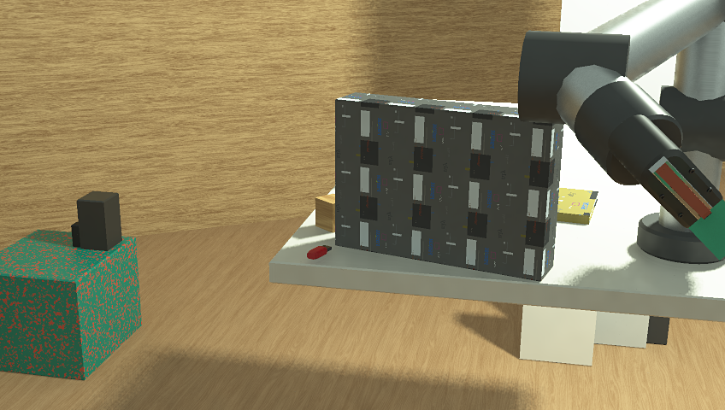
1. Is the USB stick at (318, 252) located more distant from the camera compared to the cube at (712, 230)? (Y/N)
Y.
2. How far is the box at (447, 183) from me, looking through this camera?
111.0 centimetres.
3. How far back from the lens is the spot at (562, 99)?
85.8 centimetres.
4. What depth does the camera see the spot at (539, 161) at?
105.1 centimetres.
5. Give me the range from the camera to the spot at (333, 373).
269.3 centimetres.
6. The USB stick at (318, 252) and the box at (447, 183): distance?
18.8 centimetres.
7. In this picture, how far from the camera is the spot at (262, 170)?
399.2 centimetres.
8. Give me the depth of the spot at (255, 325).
300.8 centimetres.
